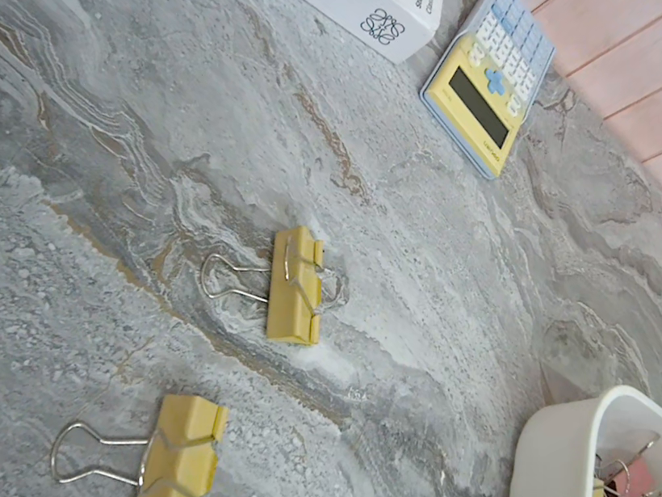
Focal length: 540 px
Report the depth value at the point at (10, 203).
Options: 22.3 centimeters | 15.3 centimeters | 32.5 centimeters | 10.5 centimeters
22.3 centimeters
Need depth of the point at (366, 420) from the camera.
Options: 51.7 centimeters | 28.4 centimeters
28.4 centimeters
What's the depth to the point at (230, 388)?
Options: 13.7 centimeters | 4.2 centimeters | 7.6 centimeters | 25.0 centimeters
25.0 centimeters
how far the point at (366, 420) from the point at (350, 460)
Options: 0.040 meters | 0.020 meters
0.020 meters
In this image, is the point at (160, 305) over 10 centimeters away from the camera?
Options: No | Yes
Yes
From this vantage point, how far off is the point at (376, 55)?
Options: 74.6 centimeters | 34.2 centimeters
34.2 centimeters
